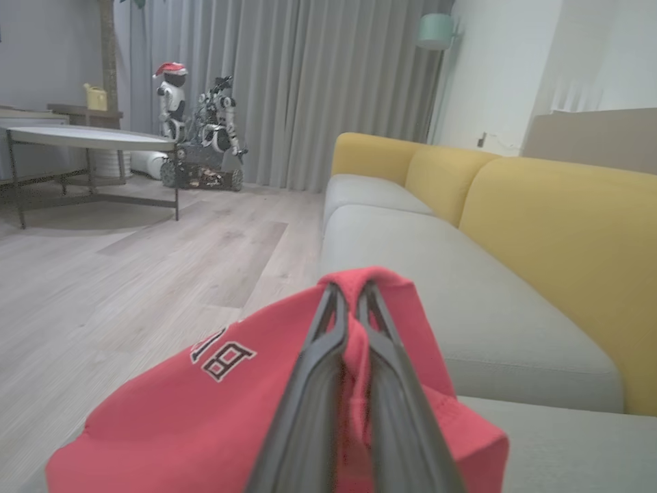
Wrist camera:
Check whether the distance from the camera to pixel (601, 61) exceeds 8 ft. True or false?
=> false
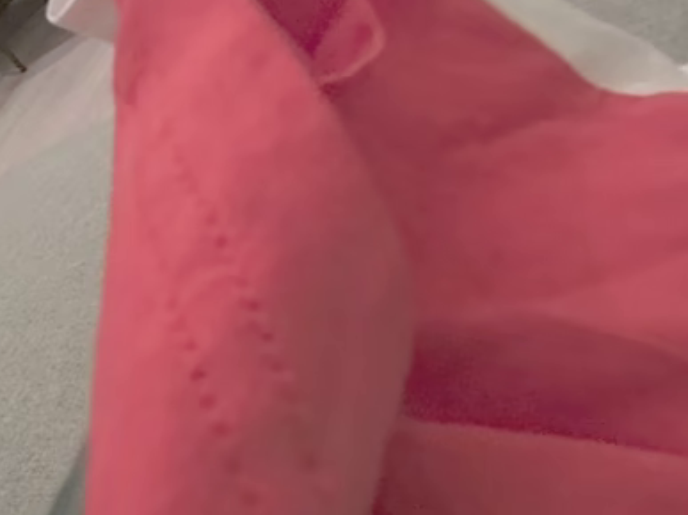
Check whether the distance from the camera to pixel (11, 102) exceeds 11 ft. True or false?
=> false
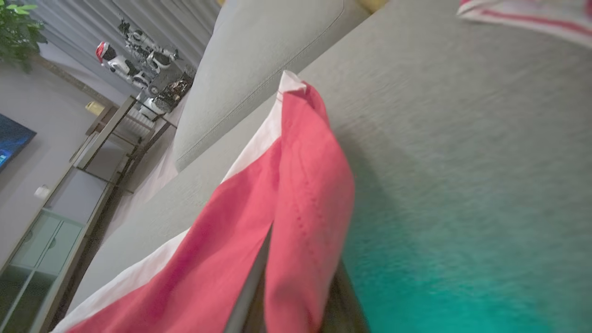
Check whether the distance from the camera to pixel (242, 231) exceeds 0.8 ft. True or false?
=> false
